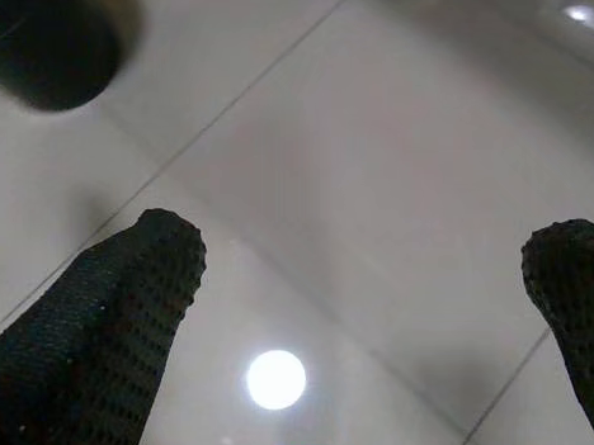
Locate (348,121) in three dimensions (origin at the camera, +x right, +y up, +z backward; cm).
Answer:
(7.7, 15.2, -75.8)

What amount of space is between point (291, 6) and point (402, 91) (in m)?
0.230

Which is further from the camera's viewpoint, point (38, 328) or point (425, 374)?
point (425, 374)

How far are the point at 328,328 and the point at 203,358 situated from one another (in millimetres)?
159

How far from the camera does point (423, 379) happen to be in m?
0.627

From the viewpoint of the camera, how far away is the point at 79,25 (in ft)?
2.434

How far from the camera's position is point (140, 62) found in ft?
2.676

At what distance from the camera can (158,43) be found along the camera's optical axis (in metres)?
0.819

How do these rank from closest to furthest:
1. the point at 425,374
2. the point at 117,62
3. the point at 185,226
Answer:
the point at 185,226
the point at 425,374
the point at 117,62

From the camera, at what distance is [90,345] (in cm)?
6.5

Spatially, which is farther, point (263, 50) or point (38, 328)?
point (263, 50)

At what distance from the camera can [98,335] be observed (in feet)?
0.217

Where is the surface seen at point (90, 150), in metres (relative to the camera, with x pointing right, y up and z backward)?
(-0.311, 0.111, -0.794)

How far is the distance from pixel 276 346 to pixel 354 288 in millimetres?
123

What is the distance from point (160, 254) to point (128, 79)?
80.0 cm

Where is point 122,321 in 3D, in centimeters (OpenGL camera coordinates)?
(-2.3, -1.3, -7.1)

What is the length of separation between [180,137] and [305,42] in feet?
0.796

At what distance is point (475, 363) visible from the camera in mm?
626

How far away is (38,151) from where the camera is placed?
808mm

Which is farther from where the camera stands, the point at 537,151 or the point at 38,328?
the point at 537,151

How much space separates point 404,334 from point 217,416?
0.811 ft

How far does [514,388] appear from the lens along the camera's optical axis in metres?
0.613

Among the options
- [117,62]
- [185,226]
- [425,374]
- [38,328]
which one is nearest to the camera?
[38,328]
